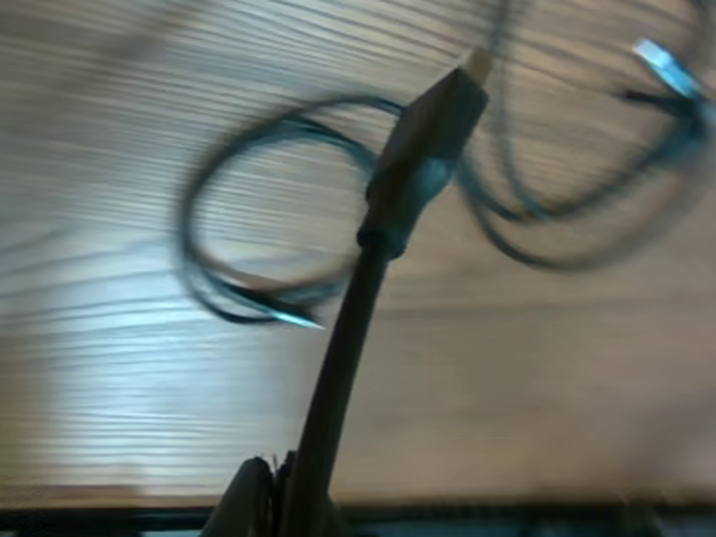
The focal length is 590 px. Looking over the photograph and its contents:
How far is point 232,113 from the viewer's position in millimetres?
269

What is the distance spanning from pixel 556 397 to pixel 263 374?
22.0cm

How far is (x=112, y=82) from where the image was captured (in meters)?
0.25

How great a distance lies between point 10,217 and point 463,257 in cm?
24.1

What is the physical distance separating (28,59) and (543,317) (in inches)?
12.83

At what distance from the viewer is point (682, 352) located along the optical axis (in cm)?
45.5

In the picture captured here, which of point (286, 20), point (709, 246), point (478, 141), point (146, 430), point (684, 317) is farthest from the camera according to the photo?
point (684, 317)

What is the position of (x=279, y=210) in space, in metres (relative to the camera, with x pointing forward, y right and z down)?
(0.301, -0.041, -0.030)

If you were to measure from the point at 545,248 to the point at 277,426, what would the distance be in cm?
19.8

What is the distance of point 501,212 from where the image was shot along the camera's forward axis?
34.4cm

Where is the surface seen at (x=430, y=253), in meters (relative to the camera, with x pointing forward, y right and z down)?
(0.344, 0.040, -0.008)

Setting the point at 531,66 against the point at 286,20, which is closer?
the point at 286,20

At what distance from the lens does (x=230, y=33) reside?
0.25 meters

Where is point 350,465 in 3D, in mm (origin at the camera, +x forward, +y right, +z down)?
(417, -6, 139)

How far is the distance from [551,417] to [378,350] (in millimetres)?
164

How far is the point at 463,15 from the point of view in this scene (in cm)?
28.1

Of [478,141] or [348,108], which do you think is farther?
[478,141]

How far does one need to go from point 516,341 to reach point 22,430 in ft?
1.02

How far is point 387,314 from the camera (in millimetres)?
357

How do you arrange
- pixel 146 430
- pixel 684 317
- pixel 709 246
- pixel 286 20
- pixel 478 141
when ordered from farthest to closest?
pixel 684 317 > pixel 709 246 > pixel 146 430 > pixel 478 141 > pixel 286 20

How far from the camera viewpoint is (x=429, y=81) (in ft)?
0.95

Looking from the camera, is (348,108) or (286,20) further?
(348,108)

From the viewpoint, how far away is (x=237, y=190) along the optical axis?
0.29m
